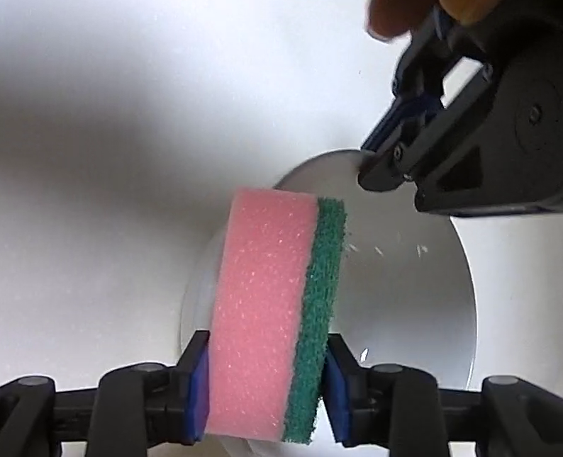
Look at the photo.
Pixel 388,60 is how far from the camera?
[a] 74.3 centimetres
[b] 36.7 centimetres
[b]

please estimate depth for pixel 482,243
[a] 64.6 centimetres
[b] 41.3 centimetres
[b]

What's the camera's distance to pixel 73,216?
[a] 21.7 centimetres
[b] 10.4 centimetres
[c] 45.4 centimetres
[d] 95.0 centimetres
[a]

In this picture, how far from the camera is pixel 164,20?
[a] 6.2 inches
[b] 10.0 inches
[b]

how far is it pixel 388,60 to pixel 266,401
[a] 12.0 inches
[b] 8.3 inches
[a]

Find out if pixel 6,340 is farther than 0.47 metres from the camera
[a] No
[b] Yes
[a]

